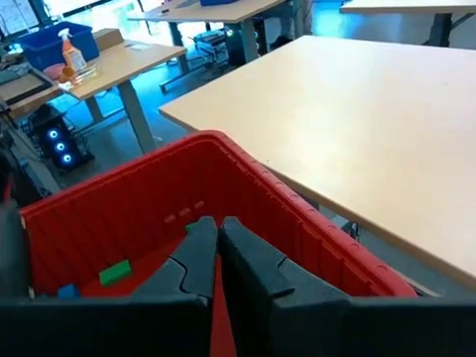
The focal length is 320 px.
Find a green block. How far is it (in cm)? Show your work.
Pixel: (120, 271)
Edge pixels: (100, 280), (130, 265)
Size in pixels = √((130 − 100)² + (280 − 265)²) = 34 px
True size ≈ 5.7 cm
Depth = focal length × true size ÷ size in pixels = 320 × 5.7 ÷ 34 = 53.6 cm
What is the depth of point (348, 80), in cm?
94.7
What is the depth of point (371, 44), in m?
1.12
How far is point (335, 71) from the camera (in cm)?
101.7
